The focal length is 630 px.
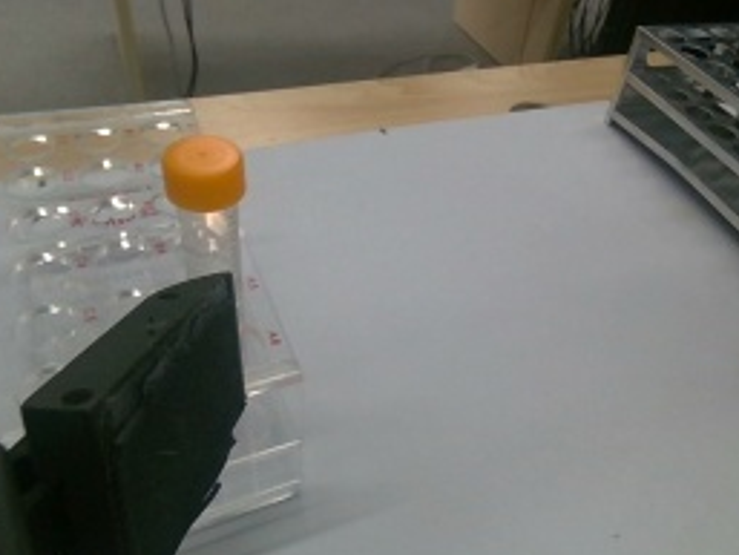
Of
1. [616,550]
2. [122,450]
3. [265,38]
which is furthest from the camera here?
[265,38]

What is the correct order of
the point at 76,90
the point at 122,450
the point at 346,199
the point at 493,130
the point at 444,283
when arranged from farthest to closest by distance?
the point at 76,90
the point at 493,130
the point at 346,199
the point at 444,283
the point at 122,450

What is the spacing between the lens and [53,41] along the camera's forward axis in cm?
187.9

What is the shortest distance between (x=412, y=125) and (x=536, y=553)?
0.328 m

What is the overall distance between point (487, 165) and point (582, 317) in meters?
0.133

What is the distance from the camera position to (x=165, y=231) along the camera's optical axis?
223 mm

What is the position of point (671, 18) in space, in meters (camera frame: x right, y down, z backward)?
(0.654, -0.562, -1.305)

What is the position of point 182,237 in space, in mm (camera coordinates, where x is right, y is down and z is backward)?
(-52, -11, -181)

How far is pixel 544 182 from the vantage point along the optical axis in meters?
0.393

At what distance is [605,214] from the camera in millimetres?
374

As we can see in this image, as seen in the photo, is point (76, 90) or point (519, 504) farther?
point (76, 90)

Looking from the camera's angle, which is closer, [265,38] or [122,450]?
[122,450]

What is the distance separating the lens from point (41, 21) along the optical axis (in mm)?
1958

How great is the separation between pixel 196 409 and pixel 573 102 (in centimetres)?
50.2

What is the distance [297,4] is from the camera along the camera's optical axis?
2.260 metres

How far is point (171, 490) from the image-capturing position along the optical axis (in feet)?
0.251

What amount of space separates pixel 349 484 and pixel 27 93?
1751 millimetres

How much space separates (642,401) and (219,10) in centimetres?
218.9

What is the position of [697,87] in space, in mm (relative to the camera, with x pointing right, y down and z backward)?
(226, -131, -413)

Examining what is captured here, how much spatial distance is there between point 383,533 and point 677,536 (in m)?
0.114

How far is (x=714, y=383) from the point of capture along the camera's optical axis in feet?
0.930

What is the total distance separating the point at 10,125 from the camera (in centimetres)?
25.6

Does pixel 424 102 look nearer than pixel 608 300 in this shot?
No
